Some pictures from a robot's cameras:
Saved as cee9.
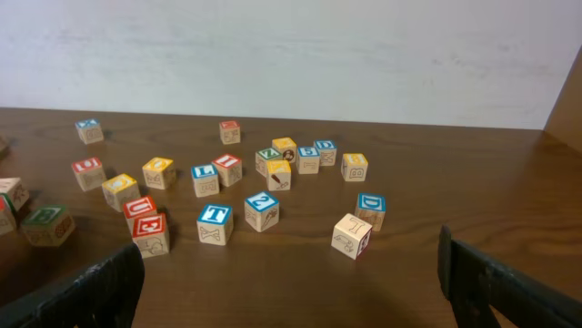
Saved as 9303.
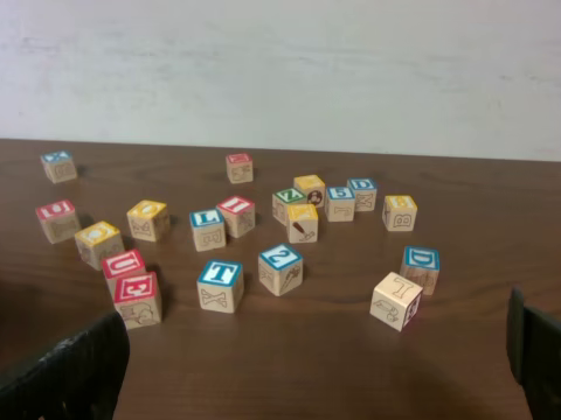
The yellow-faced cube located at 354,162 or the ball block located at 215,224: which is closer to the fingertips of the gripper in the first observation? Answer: the ball block
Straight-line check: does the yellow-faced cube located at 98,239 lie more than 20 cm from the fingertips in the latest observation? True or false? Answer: true
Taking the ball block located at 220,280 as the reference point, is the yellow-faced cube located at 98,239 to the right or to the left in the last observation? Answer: left
